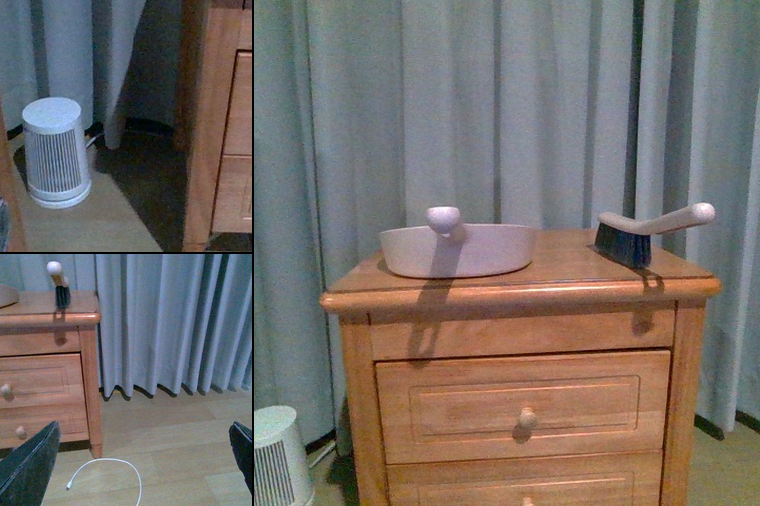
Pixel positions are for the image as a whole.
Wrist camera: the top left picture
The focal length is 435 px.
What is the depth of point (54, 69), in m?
0.840
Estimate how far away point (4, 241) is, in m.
0.103
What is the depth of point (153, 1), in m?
0.848
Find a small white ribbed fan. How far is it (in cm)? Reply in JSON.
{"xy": [56, 153], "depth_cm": 81.1}
